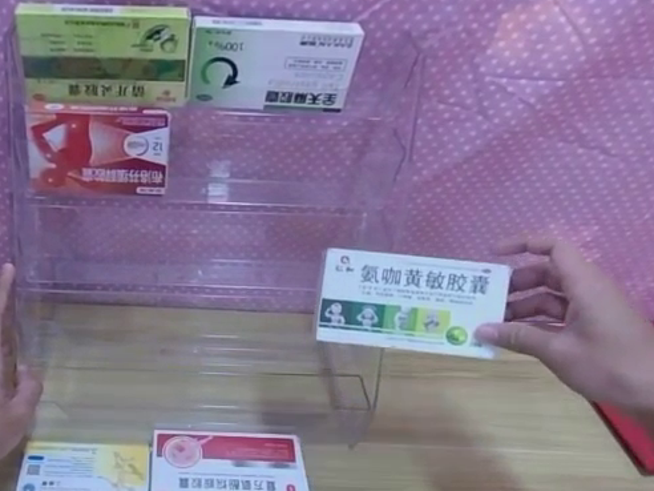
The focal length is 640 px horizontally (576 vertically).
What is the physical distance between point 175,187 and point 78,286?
0.173 m

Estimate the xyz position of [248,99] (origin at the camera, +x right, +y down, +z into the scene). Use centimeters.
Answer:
(-6.5, -13.0, 53.5)

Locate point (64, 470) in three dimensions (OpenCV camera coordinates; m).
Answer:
(-0.219, 0.211, 0.494)

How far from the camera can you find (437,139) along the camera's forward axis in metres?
0.634

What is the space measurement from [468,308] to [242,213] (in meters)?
0.263

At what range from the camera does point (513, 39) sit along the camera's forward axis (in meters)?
0.583

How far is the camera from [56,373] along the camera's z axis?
1.944 feet

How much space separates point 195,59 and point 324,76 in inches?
3.98

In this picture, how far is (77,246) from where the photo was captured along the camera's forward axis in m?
0.647

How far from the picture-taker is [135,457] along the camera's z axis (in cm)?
51.9

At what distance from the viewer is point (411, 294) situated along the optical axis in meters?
0.495

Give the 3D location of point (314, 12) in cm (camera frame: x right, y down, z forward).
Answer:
(-1.4, -19.5, 52.7)

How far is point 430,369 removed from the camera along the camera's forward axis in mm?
693

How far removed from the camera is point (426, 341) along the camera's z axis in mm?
493

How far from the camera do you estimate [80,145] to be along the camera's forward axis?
48.3 cm
